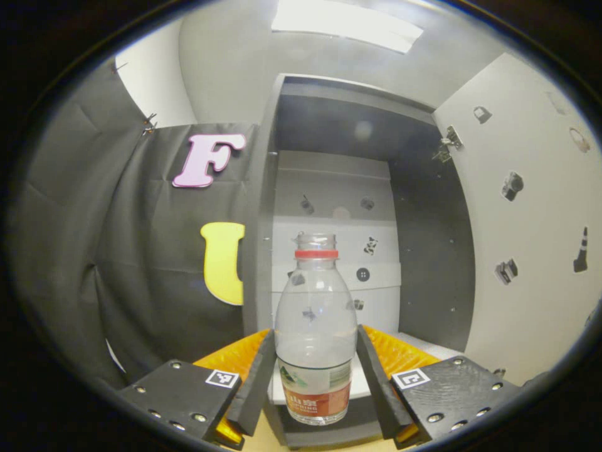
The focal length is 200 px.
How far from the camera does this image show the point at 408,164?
0.55 metres

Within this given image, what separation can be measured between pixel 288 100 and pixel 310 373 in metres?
0.53

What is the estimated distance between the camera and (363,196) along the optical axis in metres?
0.64

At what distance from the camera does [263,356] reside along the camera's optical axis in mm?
94

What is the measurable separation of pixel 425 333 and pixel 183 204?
0.99 meters

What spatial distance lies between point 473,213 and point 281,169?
22.30 inches

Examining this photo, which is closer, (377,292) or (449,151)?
(449,151)

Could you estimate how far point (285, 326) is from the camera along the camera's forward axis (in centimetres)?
11.5

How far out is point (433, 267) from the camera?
41.4cm

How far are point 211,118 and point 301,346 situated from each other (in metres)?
3.01

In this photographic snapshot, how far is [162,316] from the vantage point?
0.55 meters

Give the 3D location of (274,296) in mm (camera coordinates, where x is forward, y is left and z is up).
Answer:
(509, 75, -216)

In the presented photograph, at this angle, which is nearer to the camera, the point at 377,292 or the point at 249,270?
the point at 249,270

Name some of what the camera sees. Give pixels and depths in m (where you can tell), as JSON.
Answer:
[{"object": "open cabinet", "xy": [333, 188], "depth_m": 0.636}, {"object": "clear plastic bottle", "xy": [315, 295]}, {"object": "door", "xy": [534, 213]}]

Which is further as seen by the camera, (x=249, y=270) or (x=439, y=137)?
(x=439, y=137)

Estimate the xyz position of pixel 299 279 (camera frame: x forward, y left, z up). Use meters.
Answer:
(0.126, 0.001, -0.039)

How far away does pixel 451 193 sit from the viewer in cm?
36.1

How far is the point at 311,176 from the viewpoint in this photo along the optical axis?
0.64m
